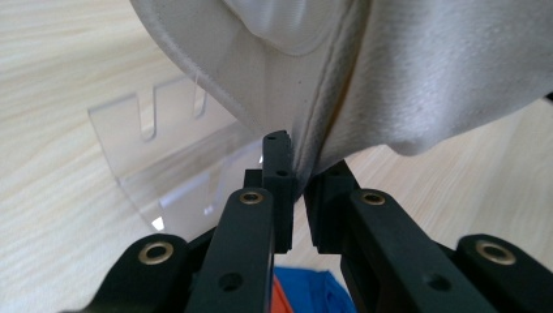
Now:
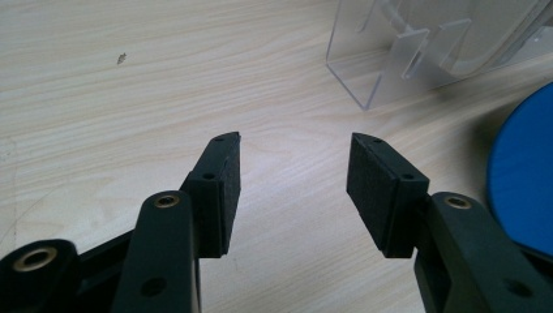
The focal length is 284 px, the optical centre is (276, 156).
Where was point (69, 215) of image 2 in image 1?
out of view
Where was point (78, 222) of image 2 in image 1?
out of view
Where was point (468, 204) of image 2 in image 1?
on the gripper
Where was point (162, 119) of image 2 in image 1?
out of view
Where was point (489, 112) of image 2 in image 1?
hidden
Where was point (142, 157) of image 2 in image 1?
out of view
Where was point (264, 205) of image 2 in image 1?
out of view
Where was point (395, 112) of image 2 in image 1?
hidden
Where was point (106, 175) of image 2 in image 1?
out of view
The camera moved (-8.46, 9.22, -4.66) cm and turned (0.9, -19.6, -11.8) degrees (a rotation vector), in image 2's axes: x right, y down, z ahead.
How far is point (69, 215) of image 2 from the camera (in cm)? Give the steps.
Match in image 1: out of view, so can't triangulate
Depth by eye ≈ 16.7 cm
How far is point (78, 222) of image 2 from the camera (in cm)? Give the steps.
Match in image 1: out of view, so can't triangulate
Depth by eye ≈ 16.6 cm
